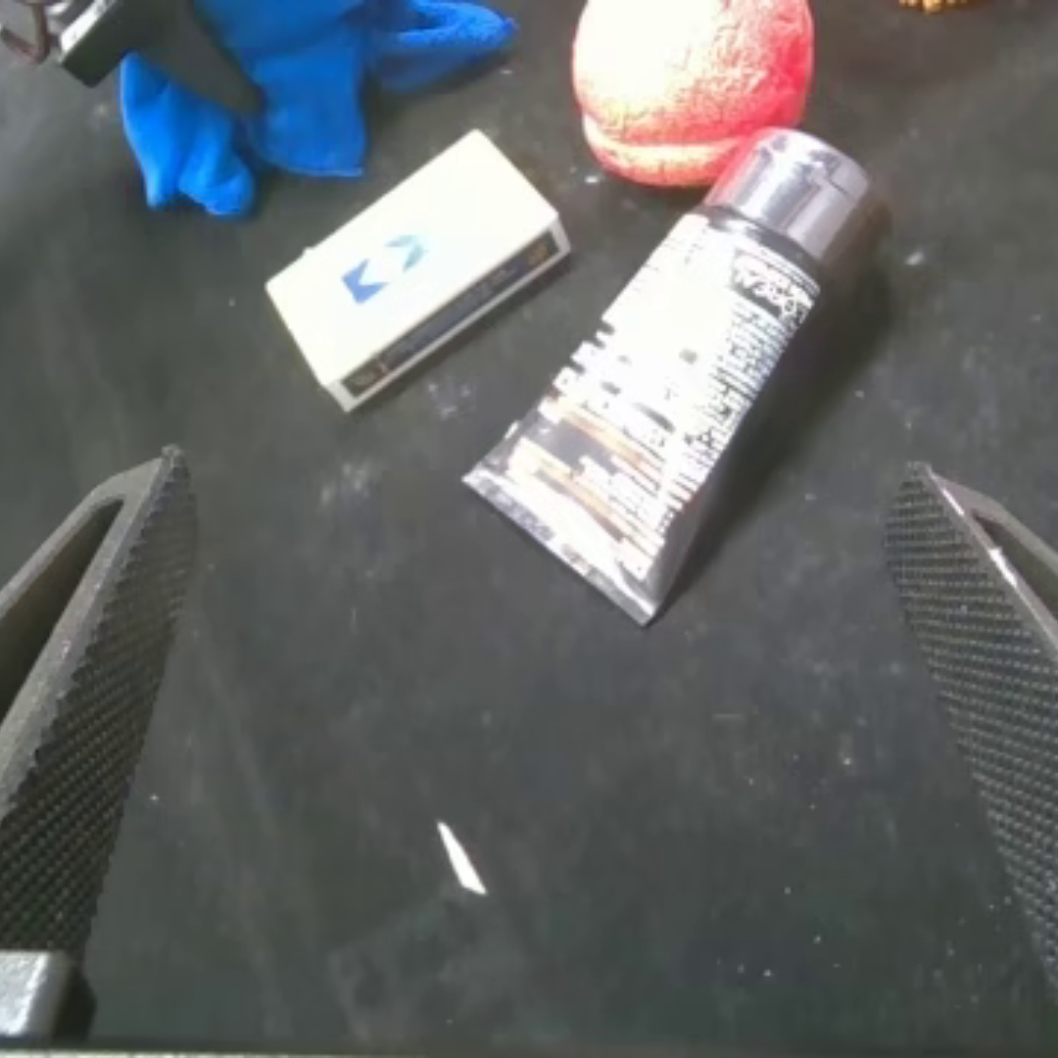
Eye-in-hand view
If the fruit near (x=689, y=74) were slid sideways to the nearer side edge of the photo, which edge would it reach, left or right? Right.
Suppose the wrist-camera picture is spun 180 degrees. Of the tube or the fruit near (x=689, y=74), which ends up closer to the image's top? The tube.
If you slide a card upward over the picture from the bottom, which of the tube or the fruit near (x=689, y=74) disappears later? The fruit.
